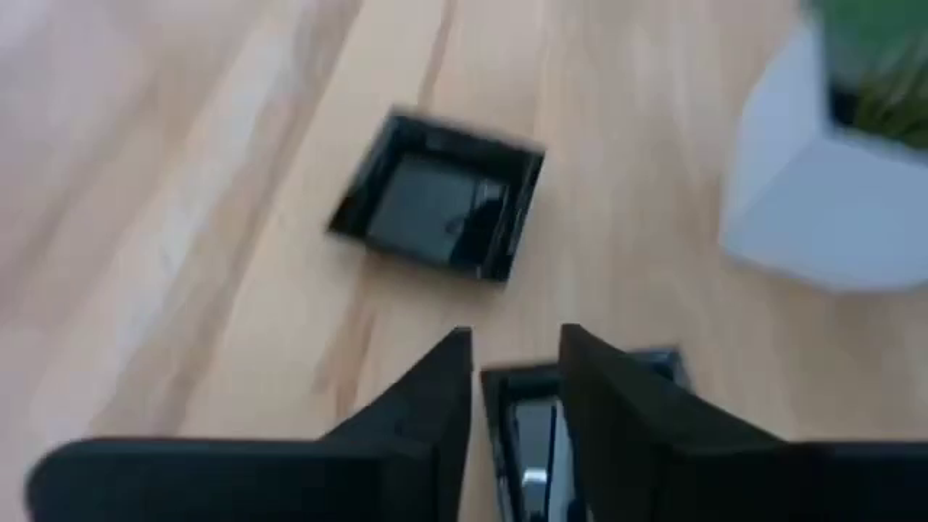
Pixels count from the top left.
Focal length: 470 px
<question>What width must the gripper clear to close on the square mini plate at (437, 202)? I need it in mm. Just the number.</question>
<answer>63</answer>
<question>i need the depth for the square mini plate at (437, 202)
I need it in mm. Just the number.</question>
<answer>171</answer>
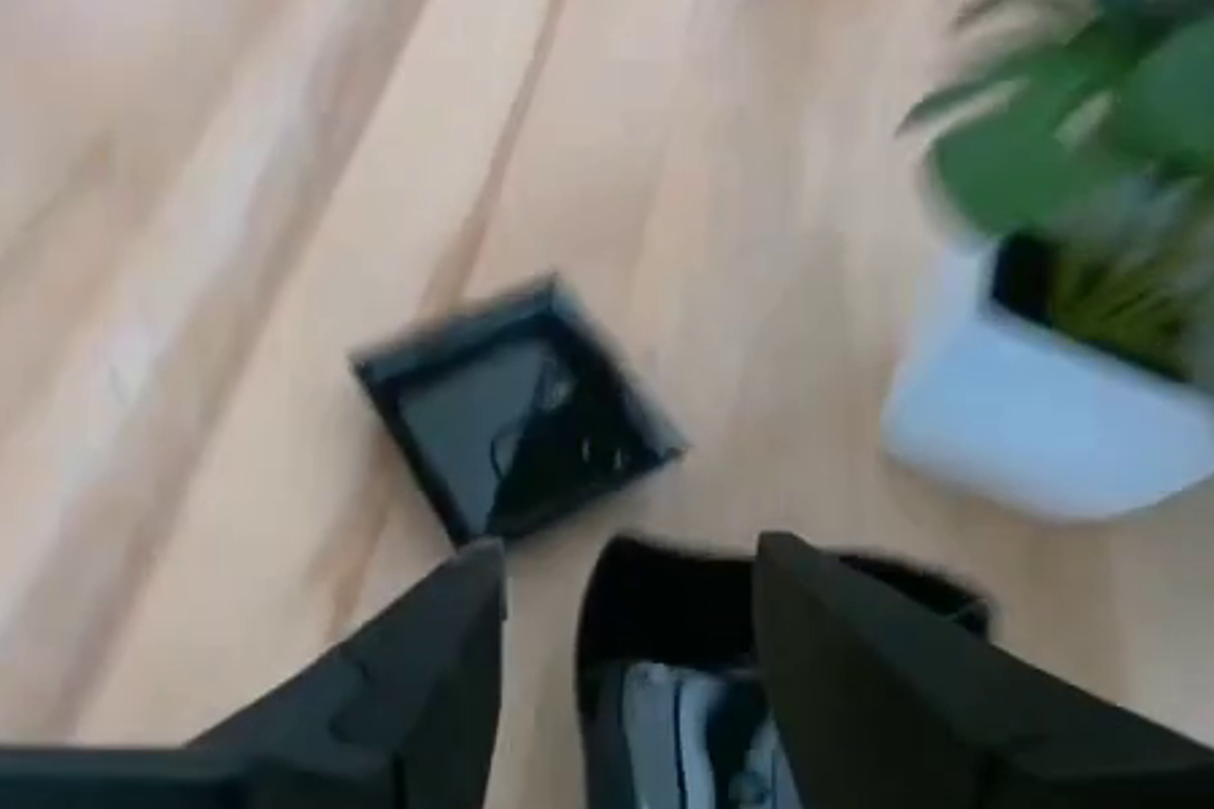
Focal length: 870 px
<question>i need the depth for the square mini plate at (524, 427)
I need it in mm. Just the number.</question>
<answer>221</answer>
